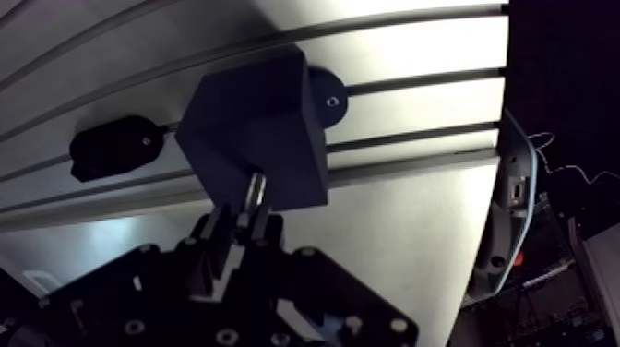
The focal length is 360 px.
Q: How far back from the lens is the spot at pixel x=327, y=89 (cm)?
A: Roughly 23.5cm.
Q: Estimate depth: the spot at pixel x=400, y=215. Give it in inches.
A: Estimated at 12.8in.
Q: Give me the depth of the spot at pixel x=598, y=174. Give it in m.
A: The camera is 1.529m from the spot at pixel x=598, y=174.
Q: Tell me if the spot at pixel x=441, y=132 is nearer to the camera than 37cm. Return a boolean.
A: true
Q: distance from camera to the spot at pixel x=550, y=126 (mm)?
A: Estimated at 1327mm.
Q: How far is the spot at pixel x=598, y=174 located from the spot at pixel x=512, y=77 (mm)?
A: Roughly 1020mm in a straight line.
